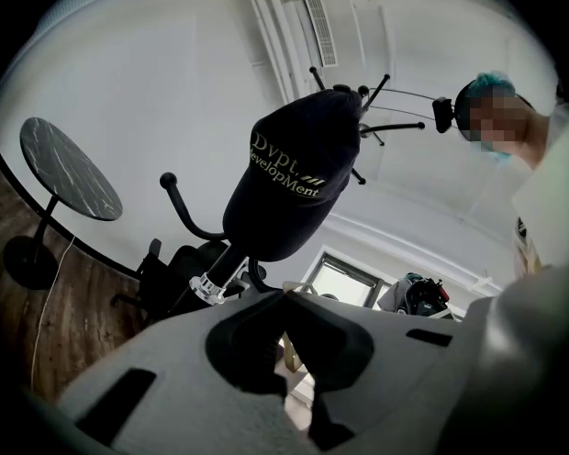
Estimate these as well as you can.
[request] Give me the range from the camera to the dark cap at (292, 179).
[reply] 4.6 inches from the camera.
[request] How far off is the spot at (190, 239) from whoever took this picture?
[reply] About 55.6 inches.
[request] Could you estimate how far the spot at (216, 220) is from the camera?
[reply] Its depth is about 64.3 inches.
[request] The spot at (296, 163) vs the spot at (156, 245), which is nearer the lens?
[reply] The spot at (296, 163) is closer.
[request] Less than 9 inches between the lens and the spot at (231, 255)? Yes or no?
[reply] Yes.
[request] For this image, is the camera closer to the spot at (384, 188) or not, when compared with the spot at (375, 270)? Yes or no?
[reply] No.
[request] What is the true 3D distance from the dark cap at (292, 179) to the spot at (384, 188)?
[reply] 105.6 inches or so.
